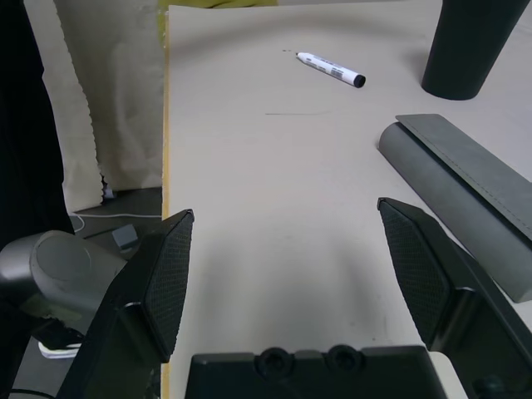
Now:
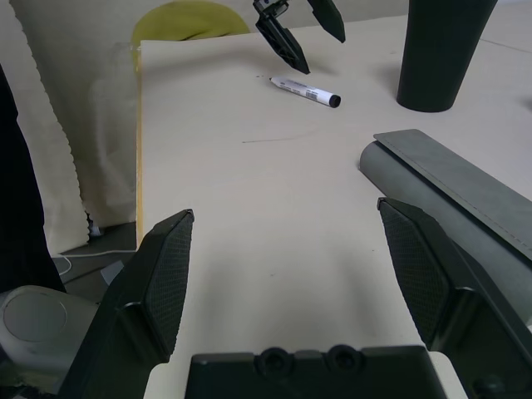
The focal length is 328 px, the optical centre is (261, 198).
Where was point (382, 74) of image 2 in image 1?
[410, 59]
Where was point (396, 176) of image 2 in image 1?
[413, 157]
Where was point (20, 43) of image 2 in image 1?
out of view
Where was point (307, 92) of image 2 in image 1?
[333, 70]
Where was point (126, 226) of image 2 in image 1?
[139, 192]
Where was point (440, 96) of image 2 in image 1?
[466, 85]
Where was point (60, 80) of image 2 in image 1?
[84, 40]
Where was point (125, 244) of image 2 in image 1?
[137, 209]
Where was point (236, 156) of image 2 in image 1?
[260, 127]
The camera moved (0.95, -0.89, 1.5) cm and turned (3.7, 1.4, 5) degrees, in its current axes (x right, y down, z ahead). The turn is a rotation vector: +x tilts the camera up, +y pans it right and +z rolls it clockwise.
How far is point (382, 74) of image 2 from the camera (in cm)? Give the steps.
Match in image 1: (410, 59)
Lens distortion: small
With the camera's turn undone = (410, 59) rotated by (-3.7, -1.4, -5) degrees = (386, 73)
Shift in x = 386 − 382 = 4 px, too small to triangulate
Depth ≈ 46.1 cm
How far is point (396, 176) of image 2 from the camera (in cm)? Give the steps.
Match in image 1: (413, 157)
Lens distortion: small
With the camera's turn undone = (413, 157) rotated by (-3.7, -1.4, -5) degrees = (399, 166)
Shift in y = 166 − 176 = -10 px
Pixels from centre = 166 − 198 = -32 px
Depth = (focal length × move down − pixels from centre × move ahead) ÷ shift = (328 × (-0.89) − (-32) × 1.5) ÷ (-10) = (-291.92 − (-48)) ÷ (-10) = -243.92 ÷ (-10) = 24.4 cm
